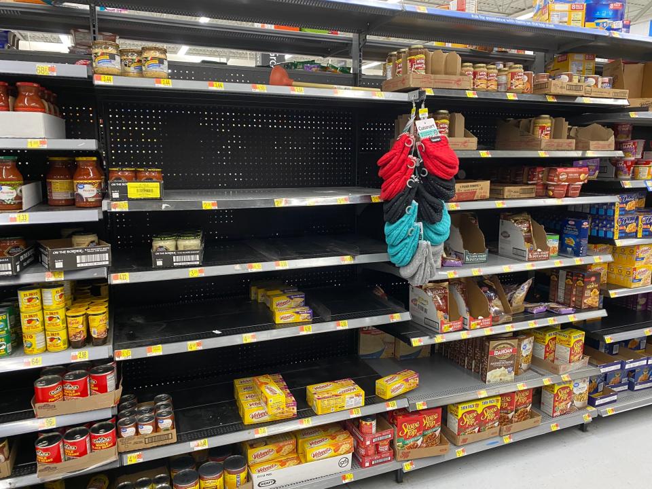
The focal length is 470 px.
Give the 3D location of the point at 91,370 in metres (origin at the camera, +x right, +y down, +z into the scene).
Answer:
(-1.04, 0.56, 2.11)

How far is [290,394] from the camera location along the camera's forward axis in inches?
100

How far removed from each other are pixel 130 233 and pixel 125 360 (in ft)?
2.39

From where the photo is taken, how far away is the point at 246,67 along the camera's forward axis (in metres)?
2.69

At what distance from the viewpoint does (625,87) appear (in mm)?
3297

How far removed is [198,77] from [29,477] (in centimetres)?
211

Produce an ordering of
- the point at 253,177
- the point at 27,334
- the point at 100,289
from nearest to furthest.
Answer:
the point at 27,334, the point at 100,289, the point at 253,177

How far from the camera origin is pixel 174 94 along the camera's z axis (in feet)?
7.85

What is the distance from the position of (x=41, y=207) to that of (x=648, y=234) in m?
3.81

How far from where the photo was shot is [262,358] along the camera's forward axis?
3.04m

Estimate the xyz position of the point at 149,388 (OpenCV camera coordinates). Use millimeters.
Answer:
(-1013, 822, 2715)

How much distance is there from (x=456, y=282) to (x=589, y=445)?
4.72ft

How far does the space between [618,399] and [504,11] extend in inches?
384

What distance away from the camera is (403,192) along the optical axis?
93.5 inches

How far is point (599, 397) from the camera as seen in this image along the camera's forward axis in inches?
130

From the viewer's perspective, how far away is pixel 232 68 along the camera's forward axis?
2645mm

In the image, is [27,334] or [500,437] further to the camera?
[500,437]

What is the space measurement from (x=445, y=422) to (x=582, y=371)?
3.36 feet

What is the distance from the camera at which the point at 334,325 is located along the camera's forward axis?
8.09 feet

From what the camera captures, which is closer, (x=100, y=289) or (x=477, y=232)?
(x=100, y=289)

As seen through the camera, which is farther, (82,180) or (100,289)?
(100,289)

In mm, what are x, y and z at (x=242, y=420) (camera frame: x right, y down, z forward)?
(-432, 903, 2439)

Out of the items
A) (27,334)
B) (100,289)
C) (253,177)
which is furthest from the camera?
(253,177)
